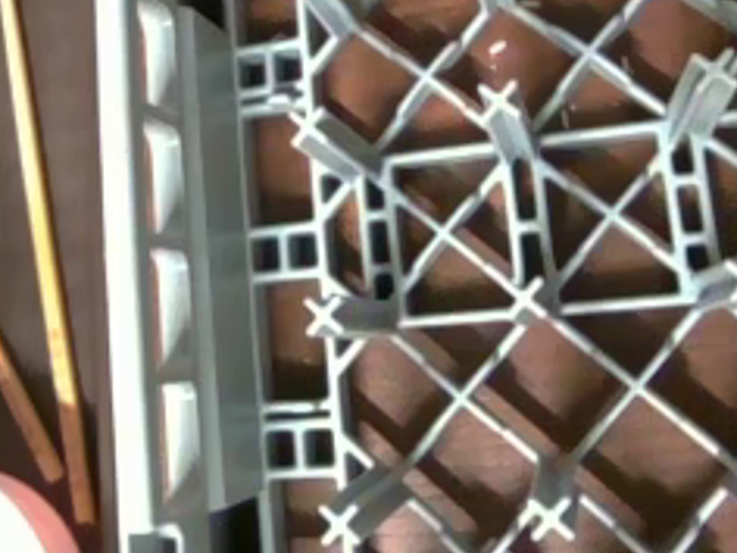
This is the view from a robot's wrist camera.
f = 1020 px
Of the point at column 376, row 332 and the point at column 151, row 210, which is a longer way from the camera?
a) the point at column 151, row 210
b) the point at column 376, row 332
b)
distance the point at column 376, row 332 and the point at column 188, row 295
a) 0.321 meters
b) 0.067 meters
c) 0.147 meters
b)
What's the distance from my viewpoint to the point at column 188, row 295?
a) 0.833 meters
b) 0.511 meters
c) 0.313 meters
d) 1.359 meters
c)
